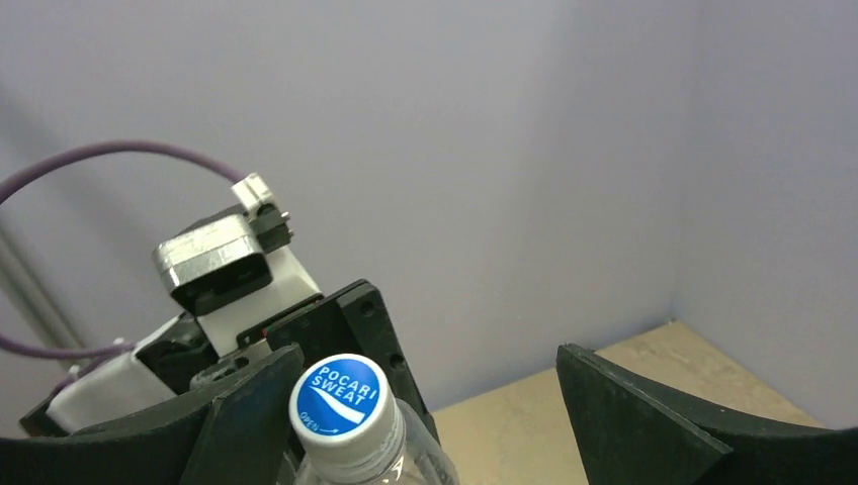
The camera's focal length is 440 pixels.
### How far am I from the upended bottle at <370, 445>, measured at the fingertips (mm)?
34 millimeters

